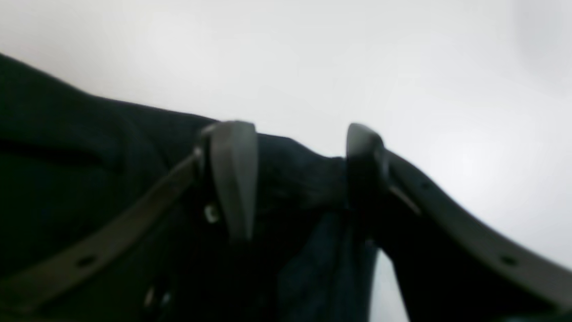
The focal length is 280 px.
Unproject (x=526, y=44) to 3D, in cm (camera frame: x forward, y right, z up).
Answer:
(18.8, 17.0, 8.2)

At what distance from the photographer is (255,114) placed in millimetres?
181

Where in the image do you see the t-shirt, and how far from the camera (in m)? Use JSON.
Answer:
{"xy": [74, 184], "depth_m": 0.152}

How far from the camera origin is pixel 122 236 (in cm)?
6.4

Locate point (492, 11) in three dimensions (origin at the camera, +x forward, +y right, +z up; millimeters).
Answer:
(191, 147, 106)

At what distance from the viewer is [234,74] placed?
0.18 m

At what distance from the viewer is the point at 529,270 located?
0.05 m

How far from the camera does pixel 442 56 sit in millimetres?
187

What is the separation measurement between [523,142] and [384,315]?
146 millimetres

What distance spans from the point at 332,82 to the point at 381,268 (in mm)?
118

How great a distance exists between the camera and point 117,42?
18.7cm

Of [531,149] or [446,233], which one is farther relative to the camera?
[531,149]

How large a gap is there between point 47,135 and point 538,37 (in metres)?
0.31

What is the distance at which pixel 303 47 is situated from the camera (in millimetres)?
187

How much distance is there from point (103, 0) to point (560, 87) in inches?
12.48

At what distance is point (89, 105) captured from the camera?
15.7 centimetres

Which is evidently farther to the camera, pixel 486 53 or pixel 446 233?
pixel 486 53
